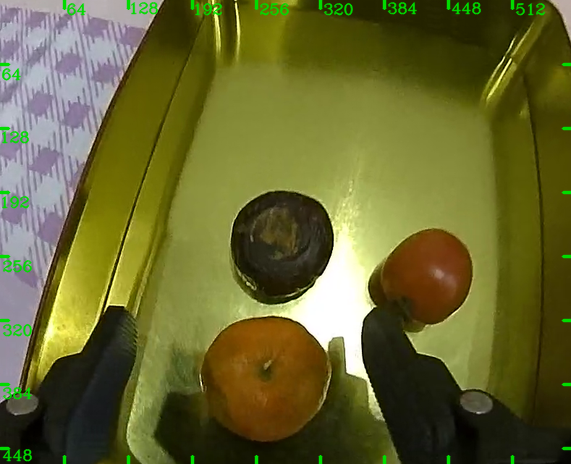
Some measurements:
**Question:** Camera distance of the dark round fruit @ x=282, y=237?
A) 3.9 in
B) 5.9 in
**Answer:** B

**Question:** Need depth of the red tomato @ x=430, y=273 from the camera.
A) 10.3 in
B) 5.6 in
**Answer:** B

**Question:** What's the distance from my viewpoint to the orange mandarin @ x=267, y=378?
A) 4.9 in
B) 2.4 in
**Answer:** A

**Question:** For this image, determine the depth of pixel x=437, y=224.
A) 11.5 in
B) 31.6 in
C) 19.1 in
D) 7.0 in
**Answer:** D

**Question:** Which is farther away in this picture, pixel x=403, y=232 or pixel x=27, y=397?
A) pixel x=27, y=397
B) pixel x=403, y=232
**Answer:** B

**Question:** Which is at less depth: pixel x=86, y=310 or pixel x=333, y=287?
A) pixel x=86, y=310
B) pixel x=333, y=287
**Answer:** A

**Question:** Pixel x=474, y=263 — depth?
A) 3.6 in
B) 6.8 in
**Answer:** B

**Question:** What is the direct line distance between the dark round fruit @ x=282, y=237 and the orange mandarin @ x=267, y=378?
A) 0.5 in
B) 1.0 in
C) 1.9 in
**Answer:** C

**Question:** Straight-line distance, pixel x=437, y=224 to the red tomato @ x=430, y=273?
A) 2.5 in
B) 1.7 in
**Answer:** B

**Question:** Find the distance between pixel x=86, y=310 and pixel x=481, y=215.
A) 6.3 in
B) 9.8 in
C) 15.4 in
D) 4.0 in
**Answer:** A

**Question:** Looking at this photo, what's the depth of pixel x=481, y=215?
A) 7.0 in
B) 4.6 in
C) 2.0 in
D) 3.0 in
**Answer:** A

